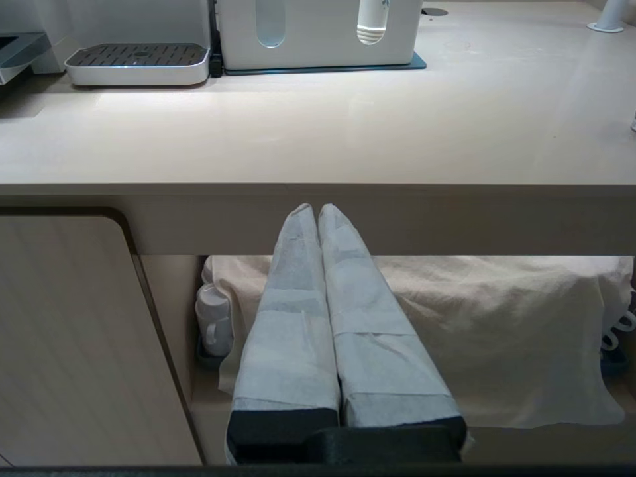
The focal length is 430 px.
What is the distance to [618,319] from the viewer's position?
79.2 centimetres

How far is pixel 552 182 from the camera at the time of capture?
43.7 cm

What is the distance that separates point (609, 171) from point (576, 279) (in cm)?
33.4

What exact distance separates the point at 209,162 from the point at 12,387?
1.754ft

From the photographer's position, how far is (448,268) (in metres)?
0.775

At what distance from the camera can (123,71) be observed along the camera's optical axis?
550mm

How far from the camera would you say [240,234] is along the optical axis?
0.456 meters

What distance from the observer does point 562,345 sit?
0.764 metres

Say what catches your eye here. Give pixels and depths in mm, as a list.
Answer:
- pale cloth (490,318): 749 mm

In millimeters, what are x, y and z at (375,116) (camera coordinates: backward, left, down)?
(-528, -68, -146)

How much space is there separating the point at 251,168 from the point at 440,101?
0.921 ft

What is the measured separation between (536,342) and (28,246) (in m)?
0.775

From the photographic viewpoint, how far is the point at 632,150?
49.4 centimetres

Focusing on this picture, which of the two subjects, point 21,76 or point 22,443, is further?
point 22,443

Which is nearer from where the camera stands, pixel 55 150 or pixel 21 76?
pixel 55 150

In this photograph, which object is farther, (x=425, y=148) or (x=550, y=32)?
(x=550, y=32)

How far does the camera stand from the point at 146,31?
1.994ft

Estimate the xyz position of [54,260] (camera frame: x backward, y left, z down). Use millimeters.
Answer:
(-455, 294, 25)
